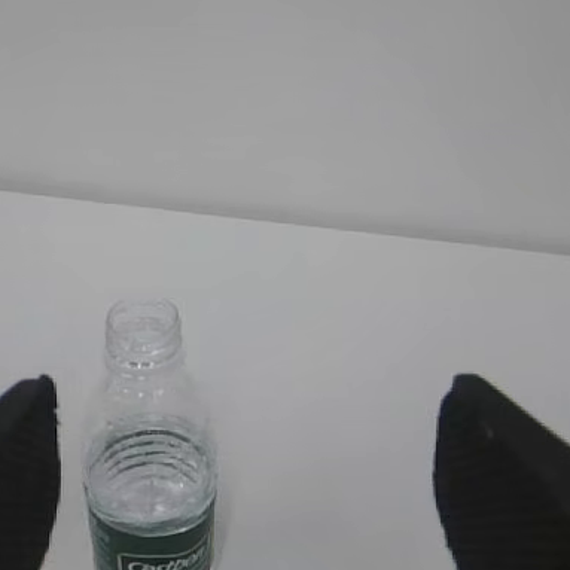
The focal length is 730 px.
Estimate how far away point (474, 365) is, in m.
0.51
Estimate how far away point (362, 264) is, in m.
0.60
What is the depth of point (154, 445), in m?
0.30
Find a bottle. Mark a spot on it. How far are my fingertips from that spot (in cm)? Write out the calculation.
Where the fingertips would meet: pixel (243, 401), depth ≈ 12.1 cm
Bottle: pixel (149, 472), depth ≈ 29.9 cm
Forward = object depth - fingertip depth = 29.9 - 12.1 = 17.8 cm
Right of the fingertips ≈ -4.0 cm
Down from the fingertips ≈ 6.6 cm
Straight-line distance = √(forward² + right² + down²) = √(17.8² + (-4.0)² + 6.6²) = 19.4 cm
